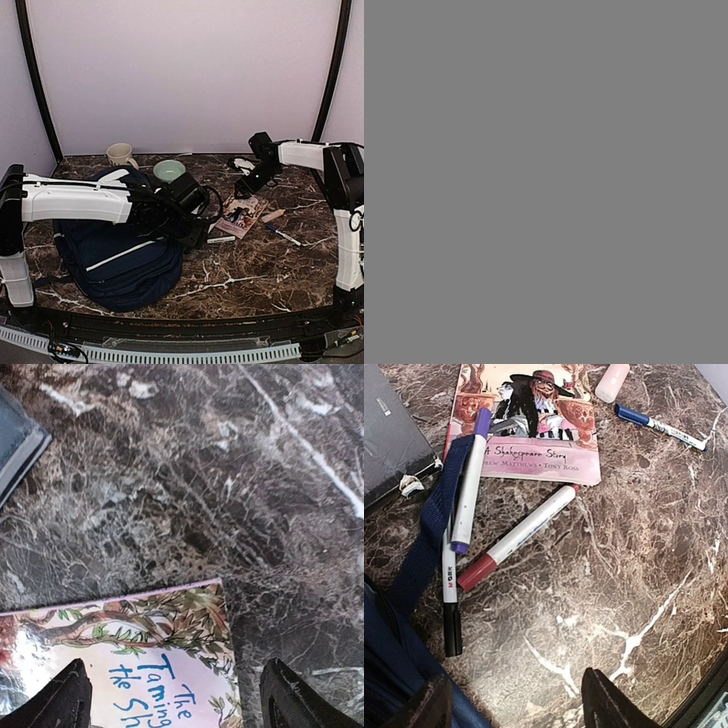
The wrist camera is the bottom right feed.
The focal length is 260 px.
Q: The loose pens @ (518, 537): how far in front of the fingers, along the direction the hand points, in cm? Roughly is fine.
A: 12 centimeters
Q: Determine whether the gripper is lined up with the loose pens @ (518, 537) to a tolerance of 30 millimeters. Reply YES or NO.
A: YES
